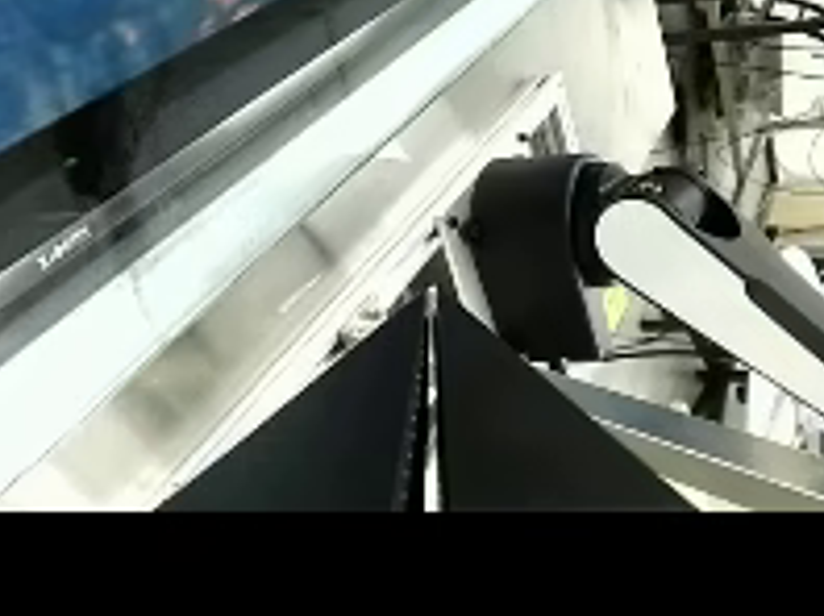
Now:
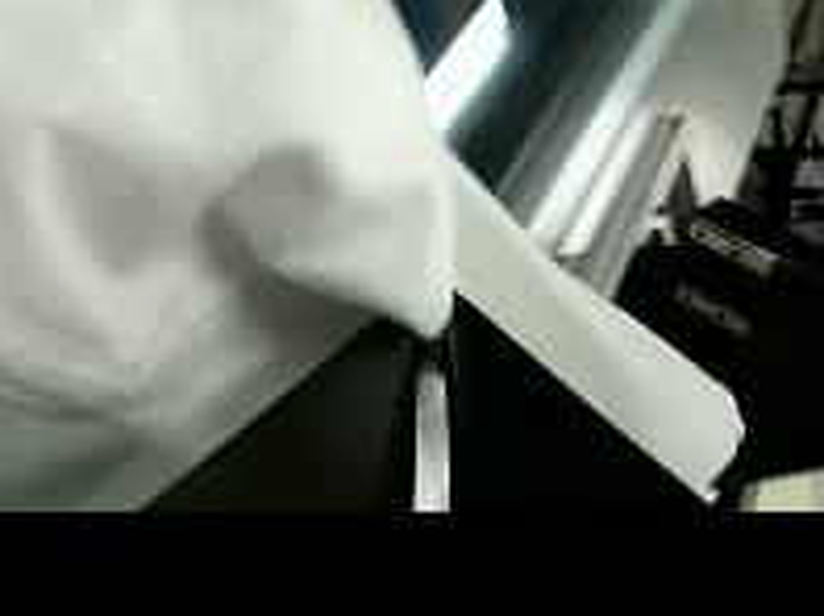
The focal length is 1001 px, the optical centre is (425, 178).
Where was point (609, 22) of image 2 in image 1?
out of view
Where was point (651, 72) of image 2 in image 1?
[517, 16]
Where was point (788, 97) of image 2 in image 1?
hidden
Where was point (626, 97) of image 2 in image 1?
[487, 21]
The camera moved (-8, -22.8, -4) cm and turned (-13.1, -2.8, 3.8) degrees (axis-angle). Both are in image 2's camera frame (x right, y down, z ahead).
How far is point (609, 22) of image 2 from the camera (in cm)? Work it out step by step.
Same point in image 1: out of view, so can't triangulate
Estimated depth ~ 71.5 cm
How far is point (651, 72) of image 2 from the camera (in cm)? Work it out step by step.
Same point in image 1: (517, 16)
Lens distortion: small
With the camera's turn undone = (517, 16) rotated by (13.1, 2.8, -3.8) degrees = (555, -242)
Disparity in y = -242 - 72 = -314 px
Pixels from centre = -242 - 178 = -420 px
Depth = (focal length * move down - pixels from centre * move ahead) / disparity = (1001 * (-22.8) - (-420) * (-4)) / (-314) = (-22822.8 - 1680) / (-314) = -24502.8 / (-314) = 78.0 cm
